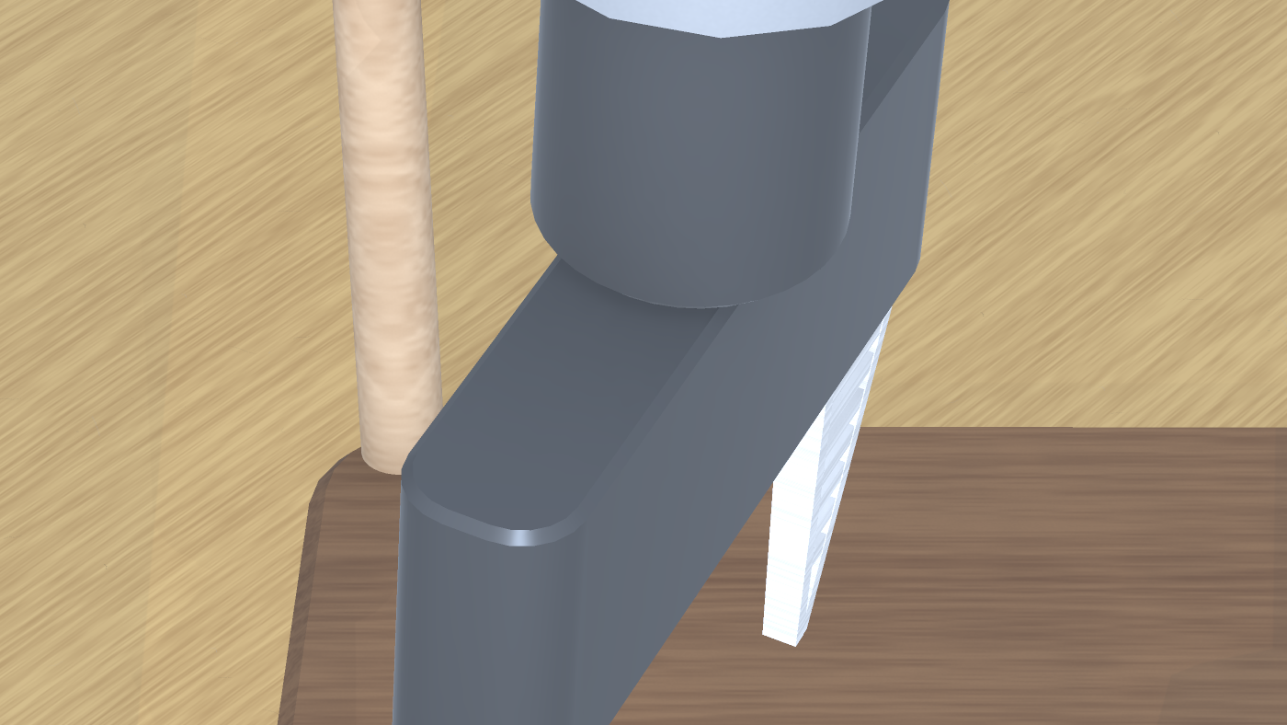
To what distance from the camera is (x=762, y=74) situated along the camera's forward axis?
81.5 centimetres

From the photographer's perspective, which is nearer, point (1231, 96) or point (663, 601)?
point (663, 601)

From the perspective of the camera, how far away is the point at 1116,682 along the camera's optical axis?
186.5 centimetres

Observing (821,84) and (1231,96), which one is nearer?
(821,84)

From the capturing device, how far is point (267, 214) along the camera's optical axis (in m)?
2.935

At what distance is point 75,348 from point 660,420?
203.0 cm

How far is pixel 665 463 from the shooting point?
0.842 metres

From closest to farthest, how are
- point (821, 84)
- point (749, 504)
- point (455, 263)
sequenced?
point (821, 84), point (749, 504), point (455, 263)

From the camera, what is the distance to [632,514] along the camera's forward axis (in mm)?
835

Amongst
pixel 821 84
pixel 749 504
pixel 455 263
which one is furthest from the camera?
pixel 455 263

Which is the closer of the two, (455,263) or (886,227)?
(886,227)

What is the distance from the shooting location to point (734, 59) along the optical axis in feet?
2.664

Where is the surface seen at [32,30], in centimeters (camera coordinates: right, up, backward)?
(-31.8, 17.2, -308.4)

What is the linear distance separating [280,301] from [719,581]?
0.985 m

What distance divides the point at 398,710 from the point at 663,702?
3.343ft

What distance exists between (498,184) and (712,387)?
210.4 centimetres

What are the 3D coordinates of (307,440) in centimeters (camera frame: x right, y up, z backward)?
(-15.7, -3.6, -277.7)

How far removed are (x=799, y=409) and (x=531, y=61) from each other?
215.5cm

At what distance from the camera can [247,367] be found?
9.275ft

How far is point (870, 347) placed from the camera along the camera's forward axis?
38.06 inches

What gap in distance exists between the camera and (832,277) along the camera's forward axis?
89.2 centimetres

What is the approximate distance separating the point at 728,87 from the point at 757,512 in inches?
44.56

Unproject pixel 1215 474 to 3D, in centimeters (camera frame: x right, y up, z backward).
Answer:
(18.9, -3.7, -195.4)
